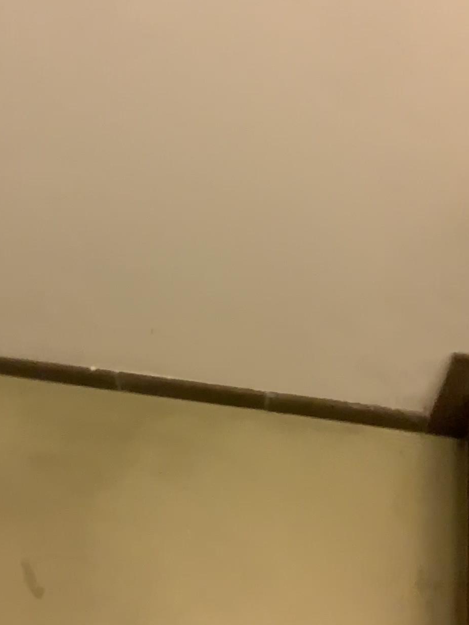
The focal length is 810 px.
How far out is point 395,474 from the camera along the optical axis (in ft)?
4.26

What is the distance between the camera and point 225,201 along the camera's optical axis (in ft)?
3.12

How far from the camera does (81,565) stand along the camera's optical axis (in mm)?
1221

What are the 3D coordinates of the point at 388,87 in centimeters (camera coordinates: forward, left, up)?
(78, -14, 21)

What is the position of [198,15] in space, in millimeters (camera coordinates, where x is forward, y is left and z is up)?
(737, 32, 267)

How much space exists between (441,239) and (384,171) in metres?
0.13

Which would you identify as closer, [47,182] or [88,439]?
[47,182]

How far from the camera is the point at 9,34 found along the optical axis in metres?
0.78

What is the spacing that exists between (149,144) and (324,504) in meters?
0.66

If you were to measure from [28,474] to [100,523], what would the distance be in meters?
0.15

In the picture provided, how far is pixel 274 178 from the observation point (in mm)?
909

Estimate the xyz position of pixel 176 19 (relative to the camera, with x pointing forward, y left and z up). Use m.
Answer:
(0.74, 0.05, 0.27)

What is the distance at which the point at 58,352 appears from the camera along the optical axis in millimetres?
1319

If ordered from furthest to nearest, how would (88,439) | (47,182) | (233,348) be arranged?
(88,439)
(233,348)
(47,182)

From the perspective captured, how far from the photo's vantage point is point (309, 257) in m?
1.02

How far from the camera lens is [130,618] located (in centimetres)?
118

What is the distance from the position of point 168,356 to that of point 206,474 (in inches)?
7.9

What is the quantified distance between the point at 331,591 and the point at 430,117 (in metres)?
0.72

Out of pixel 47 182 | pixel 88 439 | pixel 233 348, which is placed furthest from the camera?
pixel 88 439

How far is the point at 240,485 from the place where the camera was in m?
1.30

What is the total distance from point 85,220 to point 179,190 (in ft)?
0.48

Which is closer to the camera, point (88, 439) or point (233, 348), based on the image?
point (233, 348)
